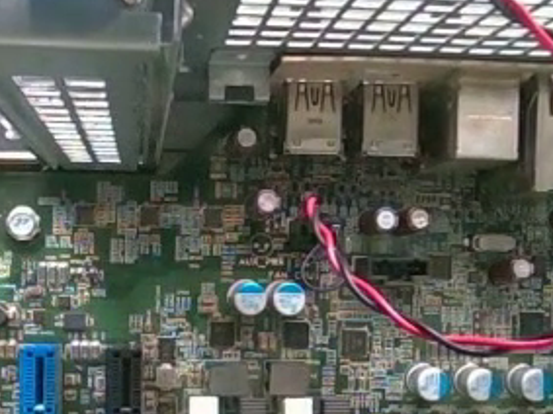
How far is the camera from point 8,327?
0.599 feet

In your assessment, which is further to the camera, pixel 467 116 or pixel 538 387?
pixel 538 387

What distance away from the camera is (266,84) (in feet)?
0.56

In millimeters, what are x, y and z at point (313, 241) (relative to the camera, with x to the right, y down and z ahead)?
(9, 9, 198)

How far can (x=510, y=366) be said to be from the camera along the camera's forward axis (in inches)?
8.01

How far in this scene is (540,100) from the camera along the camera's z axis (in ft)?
0.58

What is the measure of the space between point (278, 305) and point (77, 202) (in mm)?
56

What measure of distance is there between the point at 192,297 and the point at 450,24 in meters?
0.09

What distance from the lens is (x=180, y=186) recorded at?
193 mm

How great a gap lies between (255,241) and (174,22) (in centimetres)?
11.2

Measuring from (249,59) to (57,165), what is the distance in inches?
2.06

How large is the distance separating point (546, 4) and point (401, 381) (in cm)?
10.0

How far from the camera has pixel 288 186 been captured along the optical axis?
197 millimetres

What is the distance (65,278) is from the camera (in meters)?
0.19

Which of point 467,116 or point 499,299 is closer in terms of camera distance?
point 467,116

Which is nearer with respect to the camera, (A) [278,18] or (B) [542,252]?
(A) [278,18]

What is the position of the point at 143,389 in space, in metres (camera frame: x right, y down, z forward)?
(-0.033, 0.046, 0.187)

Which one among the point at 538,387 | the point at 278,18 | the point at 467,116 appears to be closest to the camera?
the point at 278,18

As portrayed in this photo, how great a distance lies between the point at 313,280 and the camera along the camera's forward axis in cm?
19.7

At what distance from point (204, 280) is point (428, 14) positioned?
84 millimetres

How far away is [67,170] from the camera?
18.9cm

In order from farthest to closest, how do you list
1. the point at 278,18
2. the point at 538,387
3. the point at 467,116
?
the point at 538,387
the point at 467,116
the point at 278,18

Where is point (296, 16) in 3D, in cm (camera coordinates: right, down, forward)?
(0.3, -3.3, 14.2)
